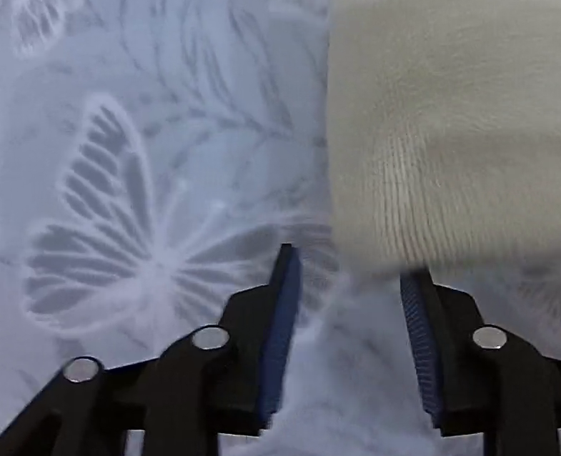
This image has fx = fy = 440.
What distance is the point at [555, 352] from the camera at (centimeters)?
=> 15.6 centimeters.
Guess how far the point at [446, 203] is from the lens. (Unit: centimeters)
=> 10.9 centimeters.
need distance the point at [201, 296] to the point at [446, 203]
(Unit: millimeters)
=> 106 millimeters.
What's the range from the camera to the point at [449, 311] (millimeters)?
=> 91 millimeters.
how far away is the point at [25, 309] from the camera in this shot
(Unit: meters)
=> 0.184 meters.
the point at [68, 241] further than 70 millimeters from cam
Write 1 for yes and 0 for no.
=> 1
